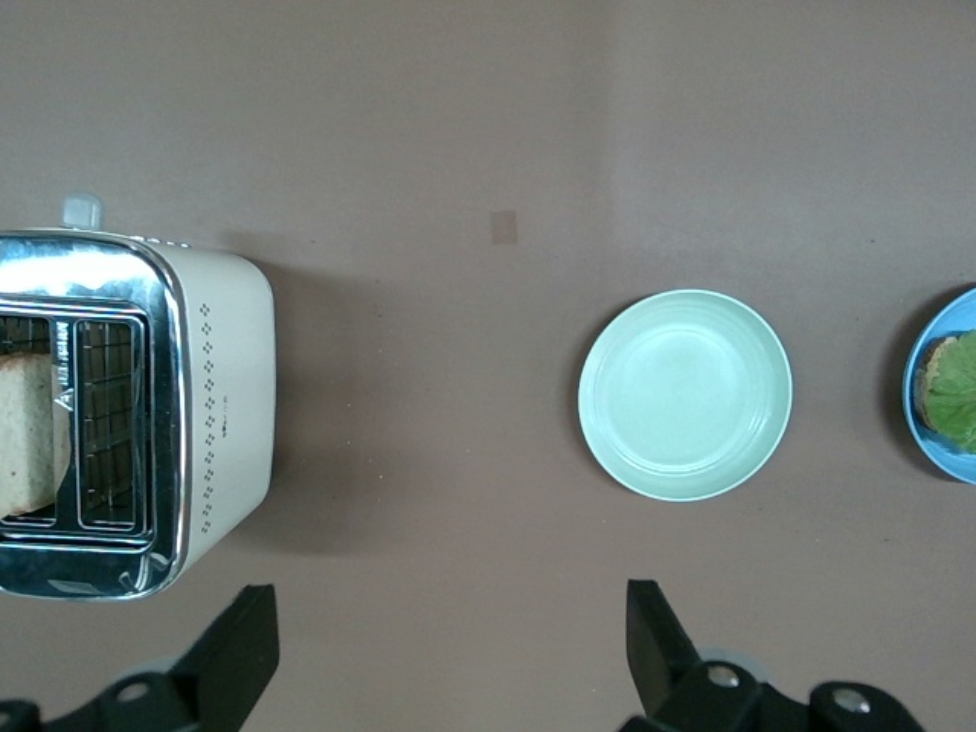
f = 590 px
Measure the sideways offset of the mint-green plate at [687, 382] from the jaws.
right 19.3 cm
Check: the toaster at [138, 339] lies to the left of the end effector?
yes
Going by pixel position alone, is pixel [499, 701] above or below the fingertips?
below
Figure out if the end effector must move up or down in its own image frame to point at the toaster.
up
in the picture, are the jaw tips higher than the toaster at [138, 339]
no
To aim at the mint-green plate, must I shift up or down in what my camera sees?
up
